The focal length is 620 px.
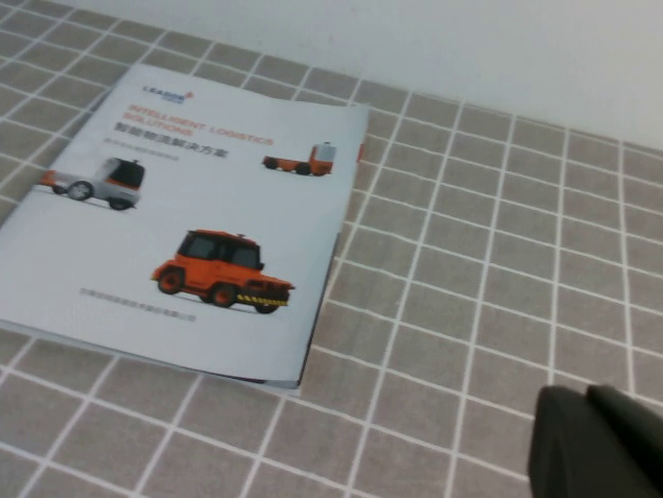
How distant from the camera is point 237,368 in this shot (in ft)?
1.19

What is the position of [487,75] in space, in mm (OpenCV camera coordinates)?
(142, -158, 581)

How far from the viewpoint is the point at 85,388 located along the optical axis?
345 millimetres

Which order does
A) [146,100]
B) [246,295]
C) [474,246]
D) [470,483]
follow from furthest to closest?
1. [146,100]
2. [474,246]
3. [246,295]
4. [470,483]

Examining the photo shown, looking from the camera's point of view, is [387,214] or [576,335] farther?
[387,214]

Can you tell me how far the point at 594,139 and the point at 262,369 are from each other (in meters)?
0.40

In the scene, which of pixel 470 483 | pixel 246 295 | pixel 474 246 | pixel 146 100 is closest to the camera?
pixel 470 483

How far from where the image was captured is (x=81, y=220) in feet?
1.43

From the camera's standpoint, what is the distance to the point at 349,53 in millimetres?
604

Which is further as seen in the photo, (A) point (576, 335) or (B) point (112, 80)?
(B) point (112, 80)

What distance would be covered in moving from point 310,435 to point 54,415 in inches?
5.36

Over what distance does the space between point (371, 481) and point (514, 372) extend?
11.9 centimetres

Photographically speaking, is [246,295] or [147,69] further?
[147,69]

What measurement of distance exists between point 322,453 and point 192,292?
13.5 cm

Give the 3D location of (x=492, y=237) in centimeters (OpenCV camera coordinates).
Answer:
(12.0, -0.9, 47.3)

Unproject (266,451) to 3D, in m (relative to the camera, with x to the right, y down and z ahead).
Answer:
(-0.034, 0.107, 0.330)

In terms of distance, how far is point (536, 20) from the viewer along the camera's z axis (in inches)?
21.09

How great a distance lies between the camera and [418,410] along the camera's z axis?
1.173 ft

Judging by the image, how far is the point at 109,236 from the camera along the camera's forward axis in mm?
427

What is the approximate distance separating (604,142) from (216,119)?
0.35m

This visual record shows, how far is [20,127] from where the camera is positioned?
501 millimetres

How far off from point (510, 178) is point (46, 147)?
14.62 inches

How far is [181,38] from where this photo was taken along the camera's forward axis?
630 mm
